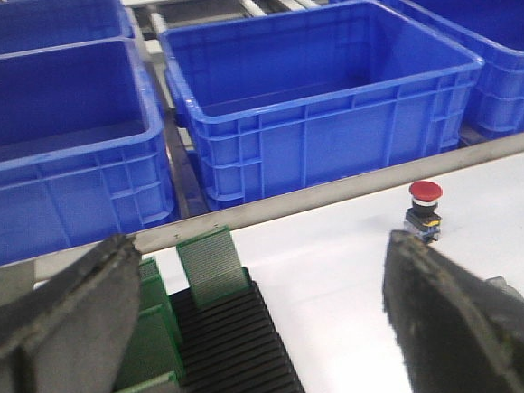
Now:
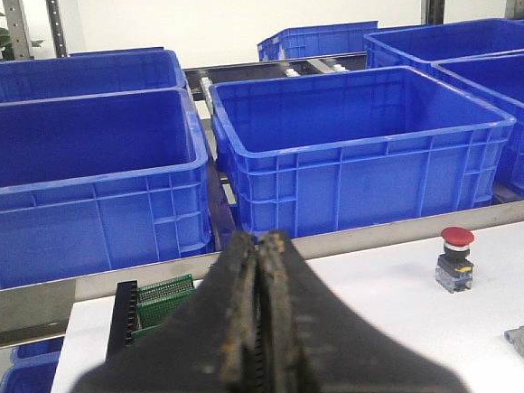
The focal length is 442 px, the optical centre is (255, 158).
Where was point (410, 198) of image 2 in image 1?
[378, 148]
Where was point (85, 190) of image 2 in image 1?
[28, 171]
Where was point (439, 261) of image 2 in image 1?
[407, 215]
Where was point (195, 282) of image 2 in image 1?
[161, 252]
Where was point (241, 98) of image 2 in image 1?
[195, 45]
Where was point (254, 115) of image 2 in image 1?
[211, 63]
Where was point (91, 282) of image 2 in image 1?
[50, 261]
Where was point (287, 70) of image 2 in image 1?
[245, 1]
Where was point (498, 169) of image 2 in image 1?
[465, 112]
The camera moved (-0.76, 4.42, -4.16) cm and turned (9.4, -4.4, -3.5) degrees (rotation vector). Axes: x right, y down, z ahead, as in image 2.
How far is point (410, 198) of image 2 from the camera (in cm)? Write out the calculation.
In image 1: (378, 148)
Lens distortion: small
With the camera's turn undone = (378, 148) rotated by (-9.4, 4.4, 3.5) degrees = (415, 231)
Shift in y = 231 − 198 = 33 px
Pixels from centre = 231 − 158 = 73 px
Depth = (focal length × move down − pixels from centre × move ahead) / shift = (442 × 4.42 − 73 × (-4.16)) / 33 = (1953.64 − (-303.68)) / 33 = 2257.32 / 33 = 68.4 cm
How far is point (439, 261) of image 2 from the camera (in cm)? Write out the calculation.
In image 1: (407, 215)
Lens distortion: small
With the camera's turn undone = (407, 215) rotated by (-9.4, 4.4, 3.5) degrees = (446, 305)
Shift in y = 305 − 261 = 44 px
Pixels from centre = 305 − 158 = 147 px
Depth = (focal length × move down − pixels from centre × move ahead) / shift = (442 × 4.42 − 147 × (-4.16)) / 44 = (1953.64 − (-611.52)) / 44 = 2565.16 / 44 = 58.3 cm
